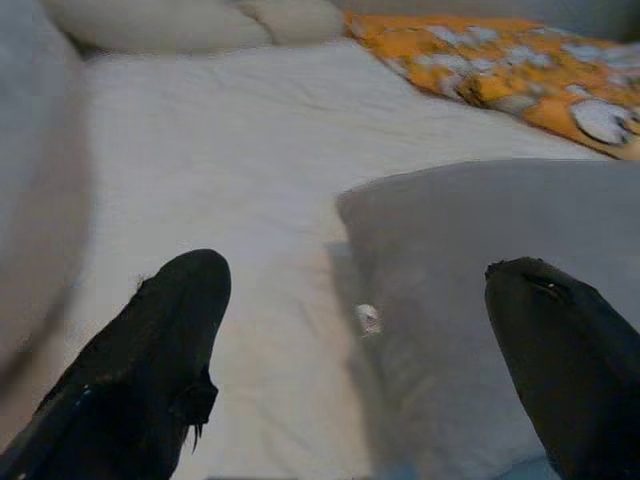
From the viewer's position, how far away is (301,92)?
80.0 cm

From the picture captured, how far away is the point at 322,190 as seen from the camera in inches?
20.67

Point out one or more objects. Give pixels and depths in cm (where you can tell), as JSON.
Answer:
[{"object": "small white scrap", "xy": [369, 318], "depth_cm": 31.3}, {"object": "pillow", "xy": [480, 271]}]

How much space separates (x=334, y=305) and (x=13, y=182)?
11.10 inches

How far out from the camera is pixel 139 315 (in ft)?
0.227

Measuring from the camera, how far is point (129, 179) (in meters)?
0.514

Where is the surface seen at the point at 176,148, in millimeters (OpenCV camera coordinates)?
(-214, -134, 587)

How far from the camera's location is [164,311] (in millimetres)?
70

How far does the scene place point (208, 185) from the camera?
0.517 meters

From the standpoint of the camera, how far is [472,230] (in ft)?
0.882

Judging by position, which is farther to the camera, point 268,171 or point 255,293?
point 268,171

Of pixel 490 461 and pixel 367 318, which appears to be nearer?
pixel 490 461

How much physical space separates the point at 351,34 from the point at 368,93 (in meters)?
0.430

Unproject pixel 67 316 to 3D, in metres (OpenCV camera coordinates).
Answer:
(-0.213, 0.062, 0.337)

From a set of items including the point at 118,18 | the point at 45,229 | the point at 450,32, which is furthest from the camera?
the point at 450,32

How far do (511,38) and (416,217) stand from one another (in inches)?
46.54

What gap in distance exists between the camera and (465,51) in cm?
106.9

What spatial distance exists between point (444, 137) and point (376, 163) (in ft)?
0.537
